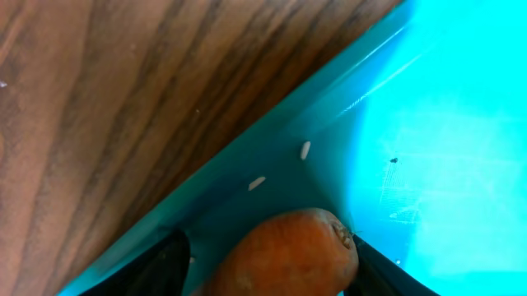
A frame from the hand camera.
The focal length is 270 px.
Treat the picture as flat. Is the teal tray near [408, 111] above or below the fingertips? In the picture, the teal tray near [408, 111] is above the fingertips.
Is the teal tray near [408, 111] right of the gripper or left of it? My answer: right.
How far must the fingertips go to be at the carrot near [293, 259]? 2.4 cm in a straight line.
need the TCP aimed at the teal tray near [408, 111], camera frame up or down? Shift up.
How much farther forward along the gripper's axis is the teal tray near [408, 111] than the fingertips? About 0.6 cm, forward only.
